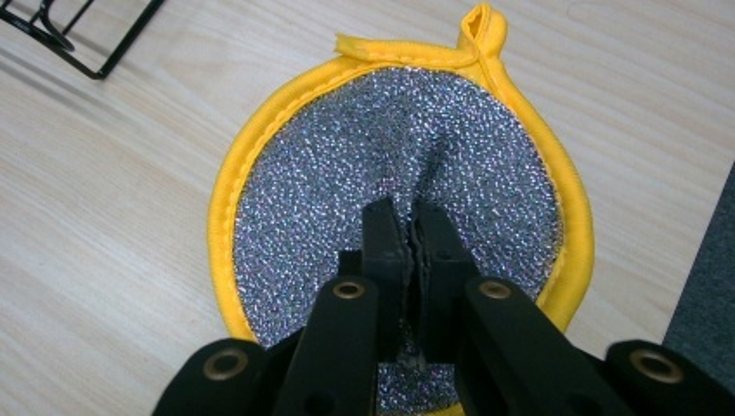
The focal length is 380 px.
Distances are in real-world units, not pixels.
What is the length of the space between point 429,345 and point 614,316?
0.149 meters

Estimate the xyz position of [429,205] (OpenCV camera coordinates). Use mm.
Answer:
(19, -1, 115)

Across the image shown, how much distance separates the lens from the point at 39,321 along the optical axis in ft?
0.626

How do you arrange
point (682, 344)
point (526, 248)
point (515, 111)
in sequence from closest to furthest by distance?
1. point (526, 248)
2. point (515, 111)
3. point (682, 344)

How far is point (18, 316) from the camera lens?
0.192 m

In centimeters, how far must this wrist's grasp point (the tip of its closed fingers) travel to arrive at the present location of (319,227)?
2.7

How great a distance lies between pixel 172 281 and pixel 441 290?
0.535 ft

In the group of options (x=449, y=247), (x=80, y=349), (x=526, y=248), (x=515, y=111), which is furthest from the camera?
(x=80, y=349)

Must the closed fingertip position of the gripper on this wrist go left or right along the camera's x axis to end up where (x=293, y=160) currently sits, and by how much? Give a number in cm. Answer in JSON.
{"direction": "left", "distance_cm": 3.4}

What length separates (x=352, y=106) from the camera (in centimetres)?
13.2

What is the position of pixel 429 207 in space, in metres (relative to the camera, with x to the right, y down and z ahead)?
(0.019, -0.001, 0.113)

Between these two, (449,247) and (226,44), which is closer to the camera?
(449,247)

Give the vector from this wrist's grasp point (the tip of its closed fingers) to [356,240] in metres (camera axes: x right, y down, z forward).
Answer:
(-0.012, 0.002, 0.008)

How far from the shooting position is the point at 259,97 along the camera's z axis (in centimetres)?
21.3

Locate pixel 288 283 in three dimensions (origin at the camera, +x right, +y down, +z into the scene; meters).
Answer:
(-0.026, 0.025, 0.125)

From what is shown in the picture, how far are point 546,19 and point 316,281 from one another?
0.205 metres

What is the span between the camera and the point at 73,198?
0.204 m

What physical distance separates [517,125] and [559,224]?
3.6 centimetres

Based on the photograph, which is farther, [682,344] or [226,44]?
[682,344]

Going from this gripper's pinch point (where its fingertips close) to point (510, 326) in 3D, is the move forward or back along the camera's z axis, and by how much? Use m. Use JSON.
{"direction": "back", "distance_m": 0.051}

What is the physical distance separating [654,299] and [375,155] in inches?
6.36

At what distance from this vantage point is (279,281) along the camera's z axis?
0.126 m

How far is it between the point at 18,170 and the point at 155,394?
147 mm

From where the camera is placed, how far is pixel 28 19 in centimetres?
22.8

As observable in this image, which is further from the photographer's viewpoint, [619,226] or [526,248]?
[619,226]

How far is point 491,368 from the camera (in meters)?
0.060

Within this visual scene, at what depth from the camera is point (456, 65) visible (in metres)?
0.146
